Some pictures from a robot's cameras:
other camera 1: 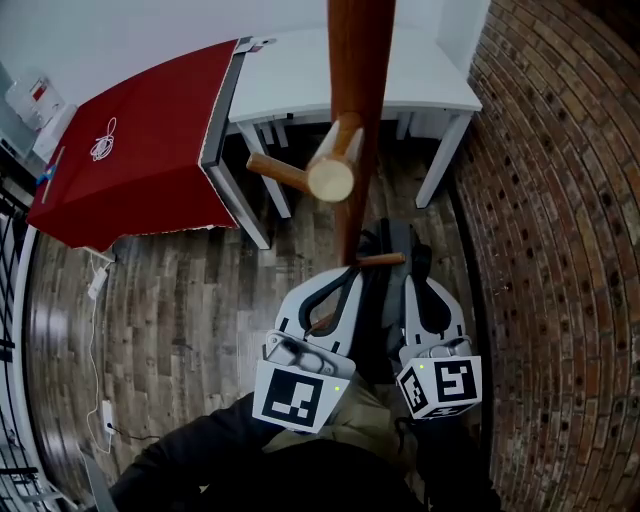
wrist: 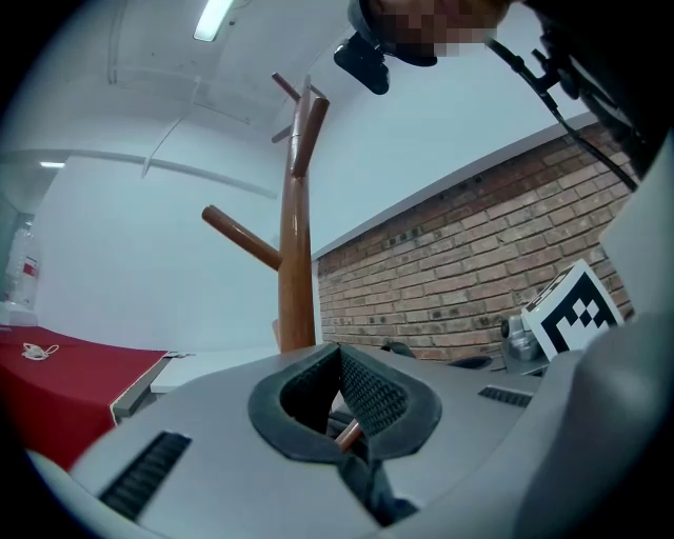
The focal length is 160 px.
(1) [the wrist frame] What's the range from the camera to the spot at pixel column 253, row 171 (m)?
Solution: 1.292 m
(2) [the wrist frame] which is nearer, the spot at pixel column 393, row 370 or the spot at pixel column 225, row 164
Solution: the spot at pixel column 393, row 370
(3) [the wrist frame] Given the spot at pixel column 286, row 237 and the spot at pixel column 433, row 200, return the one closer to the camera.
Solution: the spot at pixel column 286, row 237
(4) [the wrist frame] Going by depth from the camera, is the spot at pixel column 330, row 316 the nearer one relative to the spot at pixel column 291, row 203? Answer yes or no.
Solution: no
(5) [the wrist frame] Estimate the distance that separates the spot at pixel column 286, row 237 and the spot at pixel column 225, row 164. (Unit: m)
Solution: 1.639 m
